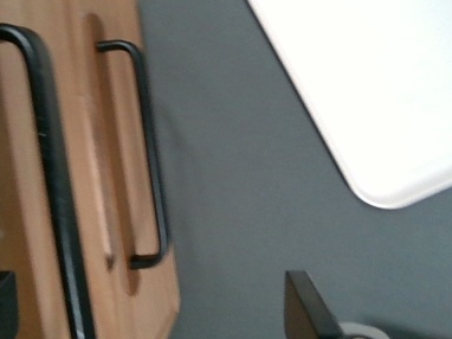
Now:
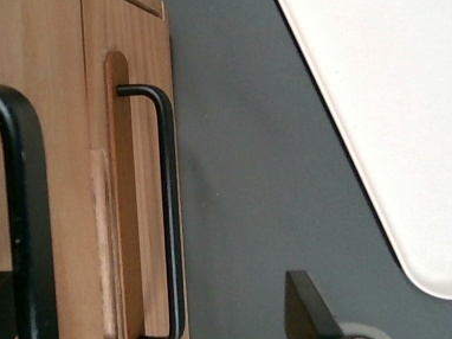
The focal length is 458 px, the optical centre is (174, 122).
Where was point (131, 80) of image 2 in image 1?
[107, 38]
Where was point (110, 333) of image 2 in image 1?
[108, 252]
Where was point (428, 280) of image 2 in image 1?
[371, 193]
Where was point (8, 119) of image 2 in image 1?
[28, 46]
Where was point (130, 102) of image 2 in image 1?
[108, 58]
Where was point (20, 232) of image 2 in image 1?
[43, 129]
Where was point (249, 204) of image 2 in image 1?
[218, 147]
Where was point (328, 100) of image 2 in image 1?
[278, 48]
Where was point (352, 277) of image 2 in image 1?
[310, 201]
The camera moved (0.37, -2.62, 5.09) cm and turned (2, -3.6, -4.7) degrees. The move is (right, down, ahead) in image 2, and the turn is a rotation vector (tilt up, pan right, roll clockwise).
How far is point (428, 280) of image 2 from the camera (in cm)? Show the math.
Same point in image 1: (371, 193)
Lens distortion: small
Corrected for the turn = (371, 193) rotated by (-2, 3.6, 4.7) degrees = (400, 230)
Parallax in y = 230 - 280 = -50 px
Pixels from centre = 230 - 122 = 108 px
Depth = (focal length * move down - pixels from centre * move ahead) / parallax = (458 * (-2.62) - 108 * 5.09) / (-50) = (-1199.96 - 549.72) / (-50) = -1749.68 / (-50) = 35.0 cm
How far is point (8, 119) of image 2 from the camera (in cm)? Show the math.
Same point in image 1: (28, 46)
Lens distortion: small
Corrected for the turn = (28, 46) rotated by (-2, 3.6, 4.7) degrees = (66, 53)
Parallax in y = 53 - 119 = -66 px
Pixels from centre = 53 - 122 = -69 px
Depth = (focal length * move down - pixels from centre * move ahead) / parallax = (458 * (-2.62) - (-69) * 5.09) / (-66) = (-1199.96 - (-351.21)) / (-66) = -848.75 / (-66) = 12.9 cm
